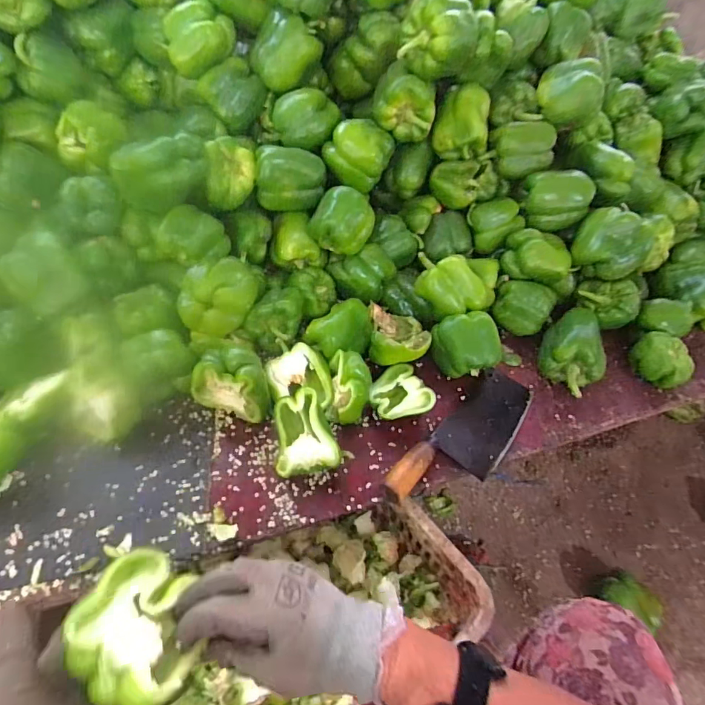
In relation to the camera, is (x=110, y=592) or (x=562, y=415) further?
(x=562, y=415)

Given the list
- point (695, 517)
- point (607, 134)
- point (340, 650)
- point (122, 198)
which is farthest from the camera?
point (695, 517)

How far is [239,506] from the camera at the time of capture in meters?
0.548

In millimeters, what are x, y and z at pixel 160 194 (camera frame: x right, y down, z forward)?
(-252, -208, 604)

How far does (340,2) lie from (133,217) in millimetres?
479

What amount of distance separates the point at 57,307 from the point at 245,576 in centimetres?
48.4

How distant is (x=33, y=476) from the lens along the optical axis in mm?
558

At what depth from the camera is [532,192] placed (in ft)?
2.365

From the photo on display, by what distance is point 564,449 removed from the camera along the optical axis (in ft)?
3.230

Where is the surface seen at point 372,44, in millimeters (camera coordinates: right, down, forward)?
(31, -468, 698)

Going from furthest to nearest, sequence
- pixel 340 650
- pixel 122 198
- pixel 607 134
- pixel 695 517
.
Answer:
pixel 695 517, pixel 607 134, pixel 122 198, pixel 340 650

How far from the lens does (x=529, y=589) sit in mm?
798

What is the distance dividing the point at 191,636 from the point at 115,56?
0.808 meters

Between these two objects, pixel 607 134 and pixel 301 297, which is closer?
pixel 301 297

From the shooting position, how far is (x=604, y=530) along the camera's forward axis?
88.0 cm

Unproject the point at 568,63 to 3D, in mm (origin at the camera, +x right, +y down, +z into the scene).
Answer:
(342, -457, 728)

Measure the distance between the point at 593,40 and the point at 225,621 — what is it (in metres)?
0.988

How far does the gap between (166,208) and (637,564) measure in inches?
39.48

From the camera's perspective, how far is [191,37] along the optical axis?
65.2 centimetres

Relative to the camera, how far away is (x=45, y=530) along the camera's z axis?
51.7cm

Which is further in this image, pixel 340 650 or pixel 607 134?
pixel 607 134

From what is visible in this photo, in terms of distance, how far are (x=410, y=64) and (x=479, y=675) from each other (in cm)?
72.1

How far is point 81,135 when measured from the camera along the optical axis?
658 millimetres
